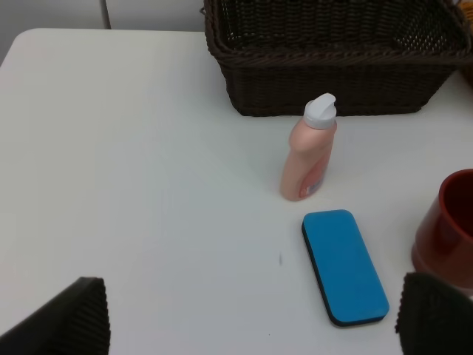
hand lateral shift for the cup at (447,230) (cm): right by 16.5
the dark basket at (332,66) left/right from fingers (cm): right by 9.9
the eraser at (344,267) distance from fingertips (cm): 30.9
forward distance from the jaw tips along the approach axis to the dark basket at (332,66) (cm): 39.4
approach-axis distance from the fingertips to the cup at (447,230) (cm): 21.7
